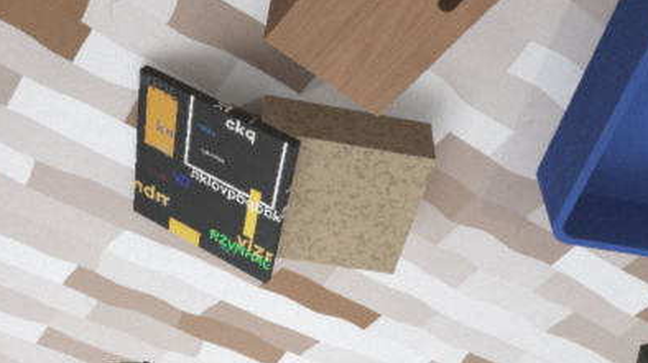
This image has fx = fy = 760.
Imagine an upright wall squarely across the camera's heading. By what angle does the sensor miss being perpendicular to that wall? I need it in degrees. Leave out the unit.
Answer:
41
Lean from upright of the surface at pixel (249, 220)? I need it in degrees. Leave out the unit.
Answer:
63
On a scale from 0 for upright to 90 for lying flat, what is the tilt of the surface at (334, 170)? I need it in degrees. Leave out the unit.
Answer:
90
